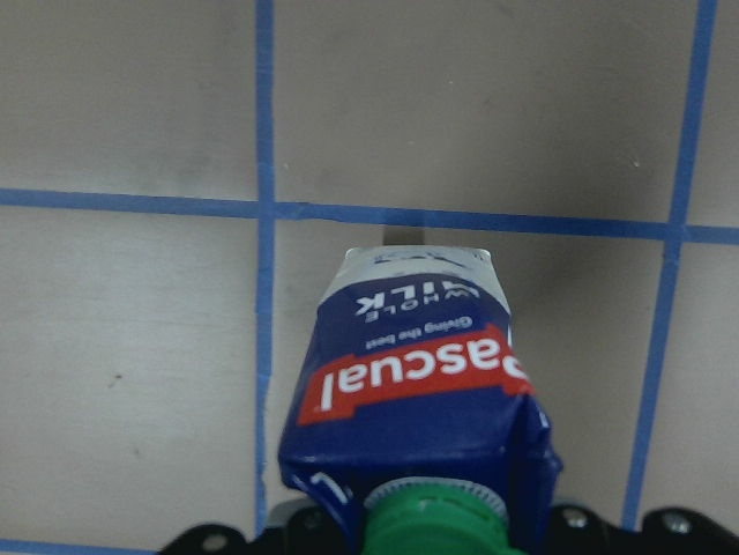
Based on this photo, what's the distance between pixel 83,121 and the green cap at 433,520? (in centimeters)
30.2 centimeters
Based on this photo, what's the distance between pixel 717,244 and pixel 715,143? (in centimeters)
5.7 centimeters
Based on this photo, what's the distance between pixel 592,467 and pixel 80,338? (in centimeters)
33.2 centimeters
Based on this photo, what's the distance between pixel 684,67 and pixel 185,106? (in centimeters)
27.6 centimeters
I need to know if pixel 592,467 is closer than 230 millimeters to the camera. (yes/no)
No
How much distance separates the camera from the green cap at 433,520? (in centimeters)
10.3 centimeters
